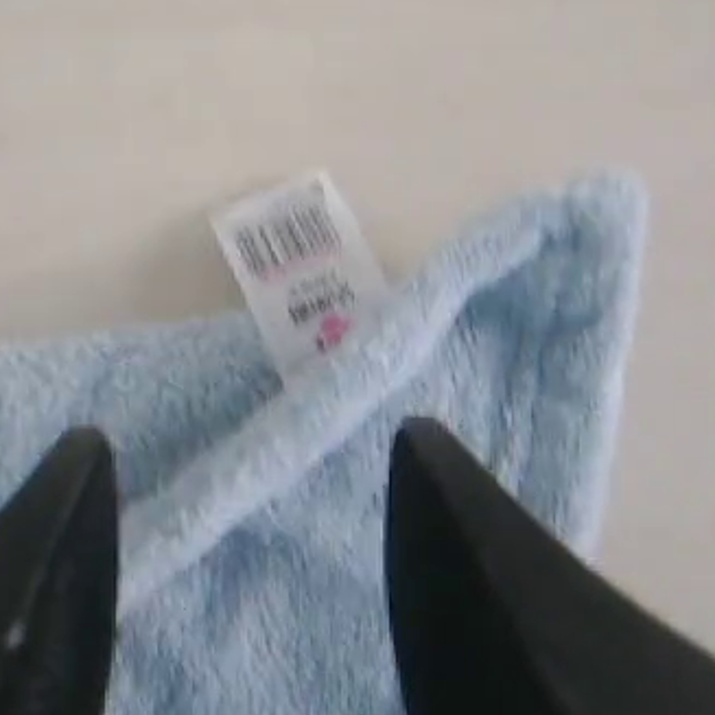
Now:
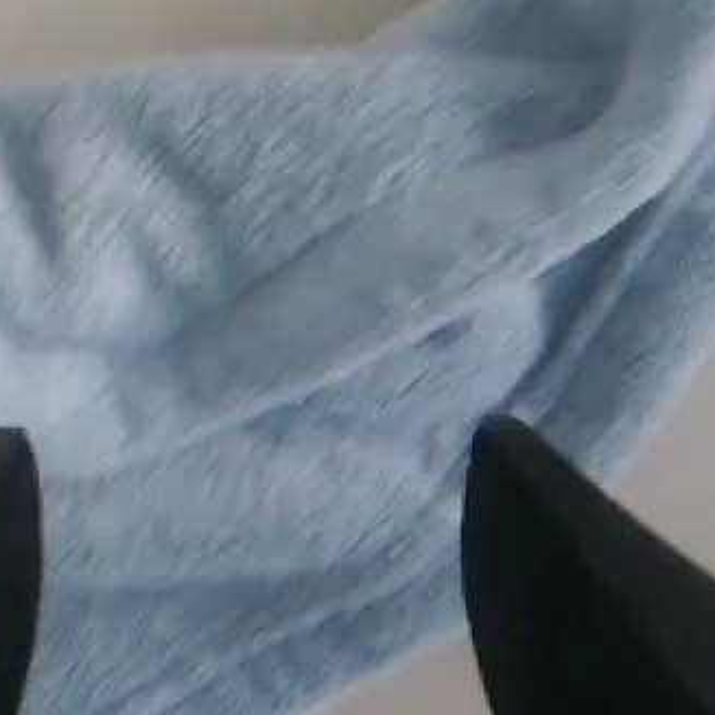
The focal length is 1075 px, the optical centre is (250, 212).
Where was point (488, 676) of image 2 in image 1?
on the gripper
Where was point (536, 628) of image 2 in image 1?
on the gripper
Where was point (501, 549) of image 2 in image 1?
on the gripper
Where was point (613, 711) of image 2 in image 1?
on the gripper
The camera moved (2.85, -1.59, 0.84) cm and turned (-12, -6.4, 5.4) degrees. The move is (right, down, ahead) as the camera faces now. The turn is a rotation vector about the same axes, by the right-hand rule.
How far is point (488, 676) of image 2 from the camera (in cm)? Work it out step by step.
Match in image 1: it moves with the camera, so can't triangulate
Depth by eye ≈ 11.0 cm
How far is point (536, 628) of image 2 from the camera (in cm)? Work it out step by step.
Match in image 1: it moves with the camera, so can't triangulate
Depth by eye ≈ 9.6 cm
